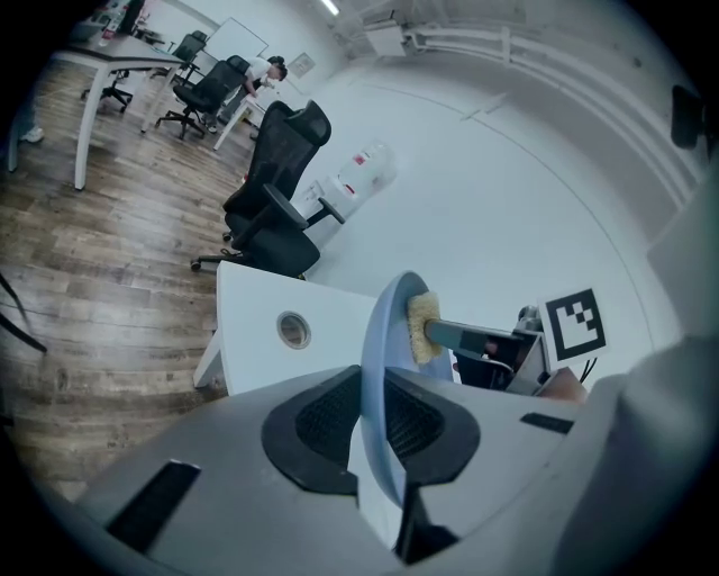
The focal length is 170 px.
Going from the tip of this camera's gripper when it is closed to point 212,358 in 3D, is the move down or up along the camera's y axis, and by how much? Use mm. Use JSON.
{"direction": "down", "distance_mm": 121}

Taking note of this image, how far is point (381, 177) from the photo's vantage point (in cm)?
118.8

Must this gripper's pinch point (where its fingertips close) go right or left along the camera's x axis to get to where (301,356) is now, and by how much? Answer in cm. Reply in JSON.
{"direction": "left", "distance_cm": 10.3}

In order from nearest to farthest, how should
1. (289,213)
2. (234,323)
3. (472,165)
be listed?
(234,323) → (289,213) → (472,165)

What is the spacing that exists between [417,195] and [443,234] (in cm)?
35.9

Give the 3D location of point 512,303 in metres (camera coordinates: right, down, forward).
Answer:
(0.793, 0.097, 0.731)

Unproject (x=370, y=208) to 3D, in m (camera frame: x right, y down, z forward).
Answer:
(0.048, -0.597, 1.257)

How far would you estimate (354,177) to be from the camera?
1142 millimetres

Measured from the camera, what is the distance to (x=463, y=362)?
18.1cm

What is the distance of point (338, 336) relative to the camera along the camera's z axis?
33.7 cm

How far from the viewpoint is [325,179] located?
3.738 feet

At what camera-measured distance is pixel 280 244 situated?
83.5 cm

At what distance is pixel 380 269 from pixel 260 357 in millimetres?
1005

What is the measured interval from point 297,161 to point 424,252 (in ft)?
3.125

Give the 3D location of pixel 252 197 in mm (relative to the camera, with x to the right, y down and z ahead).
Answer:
(-551, -433, 693)

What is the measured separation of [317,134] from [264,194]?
565 millimetres

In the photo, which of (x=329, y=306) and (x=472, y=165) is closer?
(x=329, y=306)

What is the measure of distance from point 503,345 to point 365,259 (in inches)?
43.45

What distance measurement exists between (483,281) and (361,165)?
112.1cm

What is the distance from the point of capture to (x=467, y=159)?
36.46 inches

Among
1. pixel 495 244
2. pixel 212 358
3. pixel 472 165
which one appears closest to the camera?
pixel 212 358

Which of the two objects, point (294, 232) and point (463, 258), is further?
point (294, 232)

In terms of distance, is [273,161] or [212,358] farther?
[273,161]

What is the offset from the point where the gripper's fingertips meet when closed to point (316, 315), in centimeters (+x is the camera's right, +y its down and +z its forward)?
(-10.1, 0.6, 21.0)

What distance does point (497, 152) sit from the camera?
0.821 meters

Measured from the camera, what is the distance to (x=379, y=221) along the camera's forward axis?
120.2 cm

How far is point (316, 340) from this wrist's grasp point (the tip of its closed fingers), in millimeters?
200
